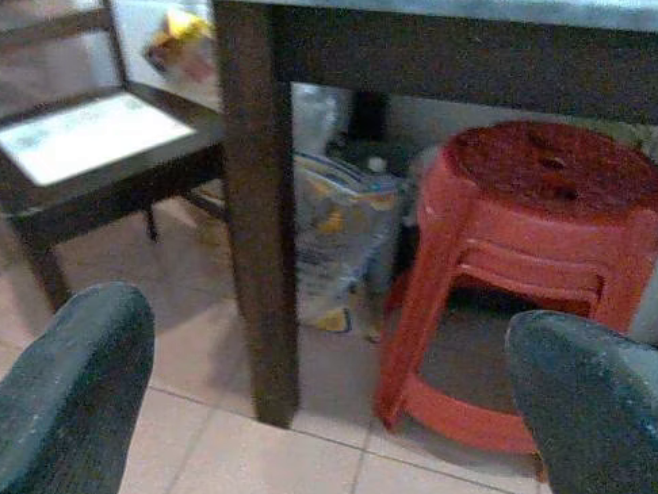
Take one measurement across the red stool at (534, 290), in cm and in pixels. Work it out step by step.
Actual size ≈ 28.0 cm
Edge pixels: (416, 260), (632, 315)
Apparent size = √((632 − 416)² + (315 − 260)²) = 223 px
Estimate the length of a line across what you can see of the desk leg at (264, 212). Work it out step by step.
Actual size ≈ 8.2 cm
Edge pixels: (229, 215), (294, 211)
Apparent size = √((294 − 229)² + (215 − 211)²) = 65 px
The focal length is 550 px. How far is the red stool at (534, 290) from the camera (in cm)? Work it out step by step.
Depth = focal length × actual size ÷ apparent size = 550 × 28.0 ÷ 223 = 69.1 cm
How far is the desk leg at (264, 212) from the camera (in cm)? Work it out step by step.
Depth = focal length × actual size ÷ apparent size = 550 × 8.2 ÷ 65 = 69.4 cm
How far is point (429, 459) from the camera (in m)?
0.94
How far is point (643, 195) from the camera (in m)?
0.67
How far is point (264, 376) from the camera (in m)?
0.90
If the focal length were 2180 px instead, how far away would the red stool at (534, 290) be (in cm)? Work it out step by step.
Depth = focal length × actual size ÷ apparent size = 2180 × 28.0 ÷ 223 = 273.7 cm
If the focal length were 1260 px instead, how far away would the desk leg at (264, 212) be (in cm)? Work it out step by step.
Depth = focal length × actual size ÷ apparent size = 1260 × 8.2 ÷ 65 = 159.0 cm
